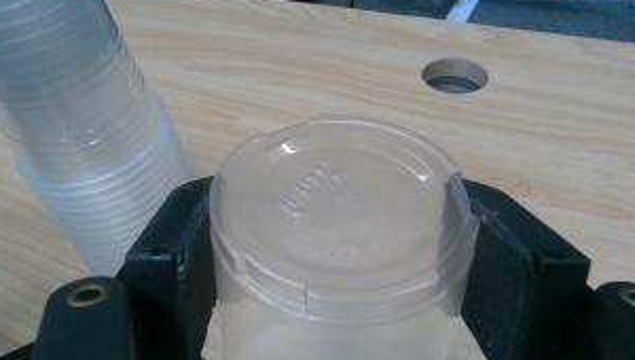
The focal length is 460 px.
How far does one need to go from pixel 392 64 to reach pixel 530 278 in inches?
13.29

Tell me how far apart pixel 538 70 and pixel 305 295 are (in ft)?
1.17

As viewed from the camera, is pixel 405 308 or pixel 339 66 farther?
pixel 339 66

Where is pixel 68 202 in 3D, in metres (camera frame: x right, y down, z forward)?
(-0.104, 0.009, 0.185)

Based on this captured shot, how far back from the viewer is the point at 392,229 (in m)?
0.09

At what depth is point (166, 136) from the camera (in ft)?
0.66

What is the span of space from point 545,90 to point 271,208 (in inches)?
12.77

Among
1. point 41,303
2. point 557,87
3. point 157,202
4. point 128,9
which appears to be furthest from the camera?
point 128,9

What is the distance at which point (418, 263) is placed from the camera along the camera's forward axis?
0.08 m

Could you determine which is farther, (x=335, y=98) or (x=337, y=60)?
(x=337, y=60)

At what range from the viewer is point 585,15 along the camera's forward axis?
5.212 ft

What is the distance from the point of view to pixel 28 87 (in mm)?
155

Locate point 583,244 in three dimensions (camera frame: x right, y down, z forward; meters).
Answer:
(0.142, 0.035, 0.255)

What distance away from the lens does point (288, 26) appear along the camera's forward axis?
17.59 inches

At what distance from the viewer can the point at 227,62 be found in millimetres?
410

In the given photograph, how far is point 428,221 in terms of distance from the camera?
87mm

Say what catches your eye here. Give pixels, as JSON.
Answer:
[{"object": "single clear cup", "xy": [337, 257]}]

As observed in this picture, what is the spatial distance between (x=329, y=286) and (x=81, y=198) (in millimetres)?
148
